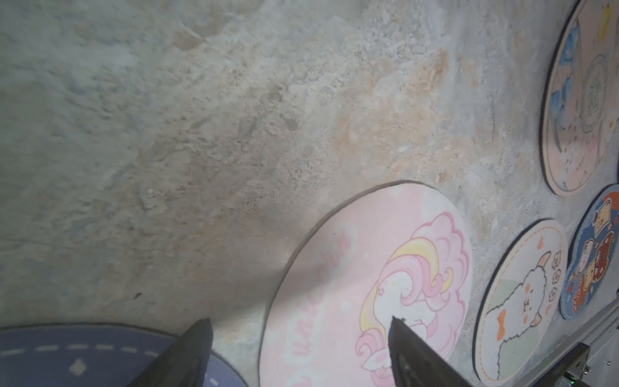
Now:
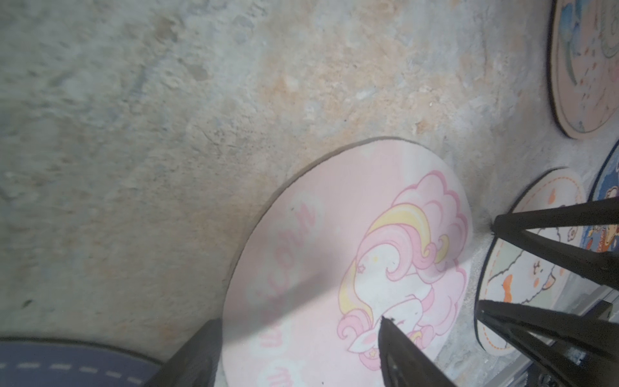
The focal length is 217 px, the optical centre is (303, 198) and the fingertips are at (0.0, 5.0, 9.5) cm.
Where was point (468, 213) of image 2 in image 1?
[469, 251]
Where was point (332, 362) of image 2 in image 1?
[348, 377]
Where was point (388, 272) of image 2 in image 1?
[402, 297]
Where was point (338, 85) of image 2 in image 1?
[386, 140]
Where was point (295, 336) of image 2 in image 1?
[321, 347]
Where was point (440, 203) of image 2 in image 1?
[448, 240]
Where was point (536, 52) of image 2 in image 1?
[531, 124]
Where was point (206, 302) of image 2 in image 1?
[265, 308]
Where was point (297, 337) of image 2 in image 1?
[322, 348]
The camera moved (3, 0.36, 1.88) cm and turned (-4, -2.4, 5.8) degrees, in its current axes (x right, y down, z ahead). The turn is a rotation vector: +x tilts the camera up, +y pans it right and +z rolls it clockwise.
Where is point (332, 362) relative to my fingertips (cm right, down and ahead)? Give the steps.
Match in image 1: (348, 377)
Lens distortion: small
Corrected for the turn = (348, 377) rotated by (4, 2.4, -5.8) degrees = (371, 349)
Parallax in x = 371 - 332 = 39 px
Pixels from centre = 371 - 303 = 68 px
Depth = (focal length * move right - pixels from centre * move ahead) / parallax = (217 * 3 - 68 * 1.88) / 39 = (651 - 127.84) / 39 = 523.16 / 39 = 13.4 cm
Right of the camera ~ 1.8 cm
Down from the camera ~ 9.5 cm
From the fingertips = (right, down, depth) - fingertips = (1.8, 9.5, 13.4) - (0.0, 5.0, 9.5) = (1.8, 4.5, 3.9) cm
Between the fingers? no
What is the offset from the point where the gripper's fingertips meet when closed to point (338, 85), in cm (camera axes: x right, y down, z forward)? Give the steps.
Match in image 1: (386, 140)
Lens distortion: small
Corrected for the turn = (386, 140) rotated by (4, 2.4, -5.8) degrees = (391, 113)
Parallax in x = 391 - 338 = 53 px
Pixels from centre = 391 - 303 = 88 px
Depth = (focal length * move right - pixels from centre * move ahead) / parallax = (217 * 3 - 88 * 1.88) / 53 = (651 - 165.44) / 53 = 485.56 / 53 = 9.2 cm
Right of the camera ~ 1.5 cm
Down from the camera ~ -4.5 cm
From the fingertips = (right, down, depth) - fingertips = (1.5, -4.5, 9.2) - (0.0, 5.0, 9.5) = (1.5, -9.5, -0.3) cm
Between the fingers? no
